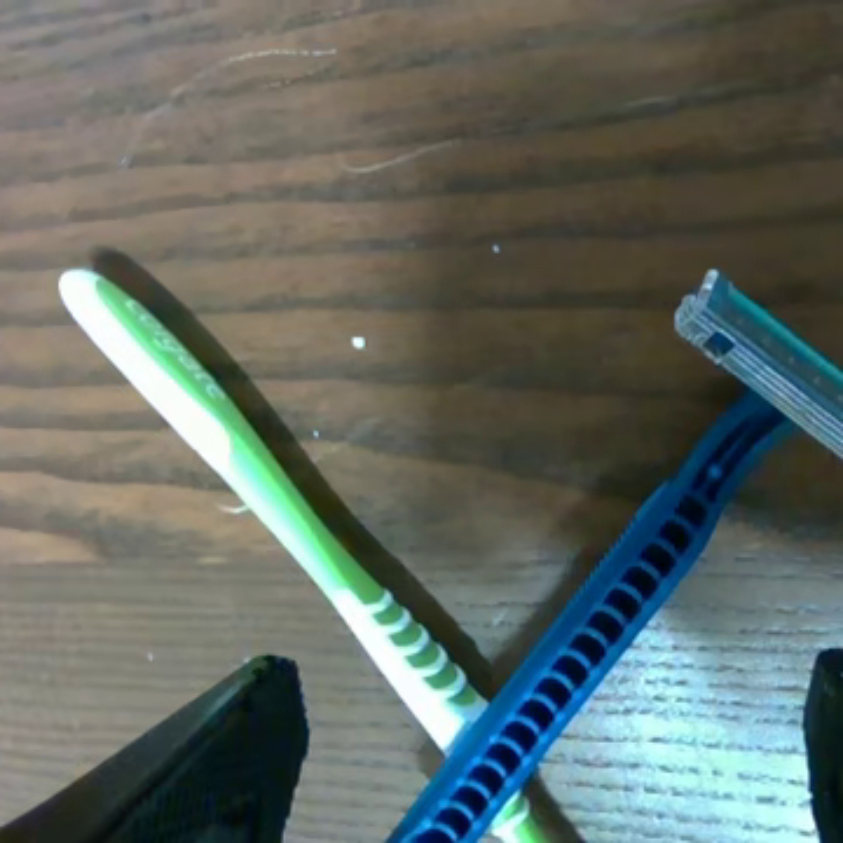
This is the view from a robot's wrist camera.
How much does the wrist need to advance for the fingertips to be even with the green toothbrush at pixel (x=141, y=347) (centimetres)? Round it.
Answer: 7 centimetres.
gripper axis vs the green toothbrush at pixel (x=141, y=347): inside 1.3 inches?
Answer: No.
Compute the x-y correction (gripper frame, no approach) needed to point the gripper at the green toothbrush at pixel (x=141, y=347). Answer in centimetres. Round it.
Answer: Left: 7 centimetres; up: 2 centimetres.
